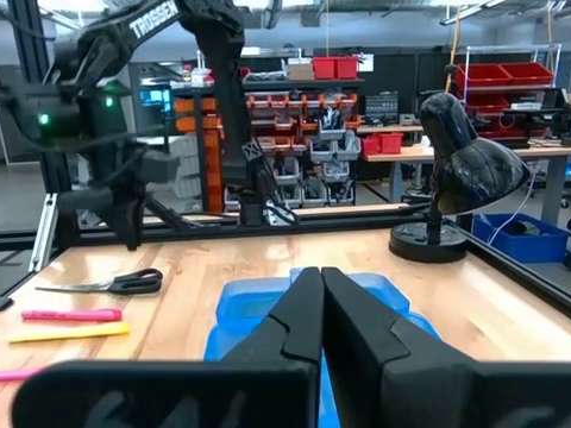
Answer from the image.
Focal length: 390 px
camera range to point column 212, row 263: 627 millimeters
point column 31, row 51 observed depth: 624 millimeters
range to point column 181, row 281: 568 millimeters
